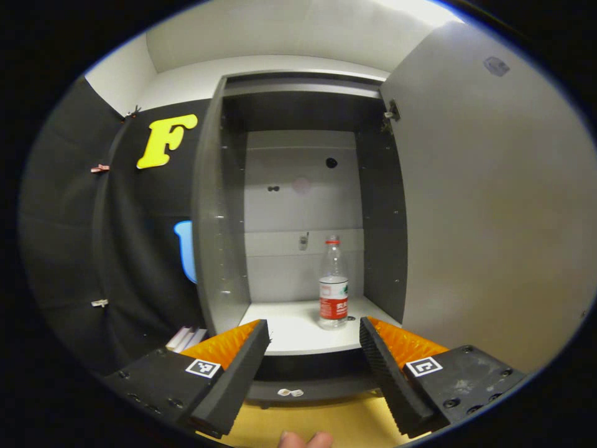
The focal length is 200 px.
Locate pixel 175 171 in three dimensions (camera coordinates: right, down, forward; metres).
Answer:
(-0.532, -0.256, 0.712)

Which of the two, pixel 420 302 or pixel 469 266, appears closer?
pixel 469 266

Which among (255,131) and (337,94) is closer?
(337,94)

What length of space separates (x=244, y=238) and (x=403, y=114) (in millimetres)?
528

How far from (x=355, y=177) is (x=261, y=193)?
0.30m

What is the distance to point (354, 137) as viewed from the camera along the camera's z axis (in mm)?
612

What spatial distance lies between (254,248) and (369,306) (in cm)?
37.5

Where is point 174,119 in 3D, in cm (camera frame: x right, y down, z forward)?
(-63.8, -59.8, 72.6)

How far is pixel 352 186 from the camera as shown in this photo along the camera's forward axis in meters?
0.60

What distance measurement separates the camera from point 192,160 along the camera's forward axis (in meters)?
0.73

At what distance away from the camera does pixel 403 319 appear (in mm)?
317

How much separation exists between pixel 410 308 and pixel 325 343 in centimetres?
17.9

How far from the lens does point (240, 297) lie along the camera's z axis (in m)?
0.45

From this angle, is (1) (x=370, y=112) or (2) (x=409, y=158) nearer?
(2) (x=409, y=158)

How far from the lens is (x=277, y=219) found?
0.58m

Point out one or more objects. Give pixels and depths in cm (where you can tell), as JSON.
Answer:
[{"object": "clear water bottle", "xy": [333, 283]}, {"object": "cabinet", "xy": [214, 249], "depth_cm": 32.9}]

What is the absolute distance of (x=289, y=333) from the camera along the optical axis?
36.6 centimetres

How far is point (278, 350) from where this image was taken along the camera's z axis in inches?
11.75
